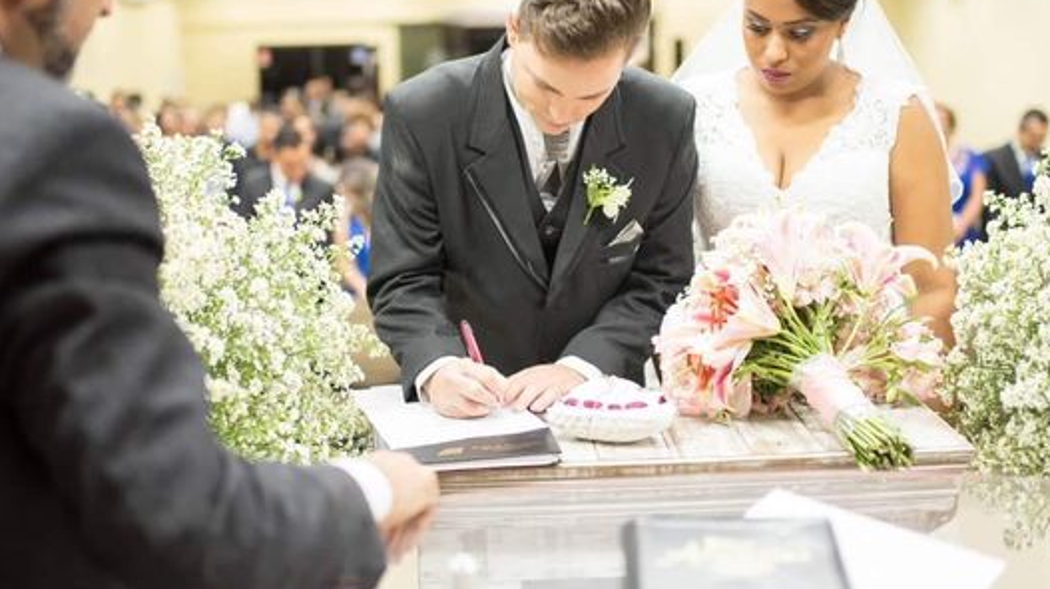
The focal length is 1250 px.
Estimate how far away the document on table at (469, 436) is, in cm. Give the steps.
Endpoints: (361, 411), (561, 452)
Real size ≈ 29.7 cm
Size in the image = √((561 - 361)² + (452 - 411)²) = 204 px
Distance from the camera = focal length · real size / size in the image = 1250 · 29.7 / 204 = 182.0 cm
